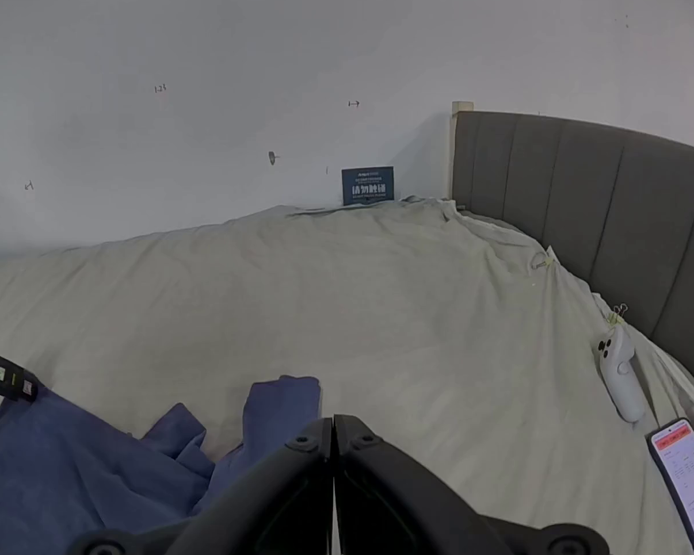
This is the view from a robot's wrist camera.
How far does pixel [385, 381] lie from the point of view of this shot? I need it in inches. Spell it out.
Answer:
fifteen inches
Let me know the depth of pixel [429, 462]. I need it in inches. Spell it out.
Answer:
eleven inches
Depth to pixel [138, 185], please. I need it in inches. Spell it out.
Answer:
thirty-six inches
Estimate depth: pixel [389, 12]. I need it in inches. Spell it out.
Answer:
thirty-two inches
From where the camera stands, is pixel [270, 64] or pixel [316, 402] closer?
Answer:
pixel [316, 402]
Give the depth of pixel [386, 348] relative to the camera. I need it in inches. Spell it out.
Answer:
sixteen inches
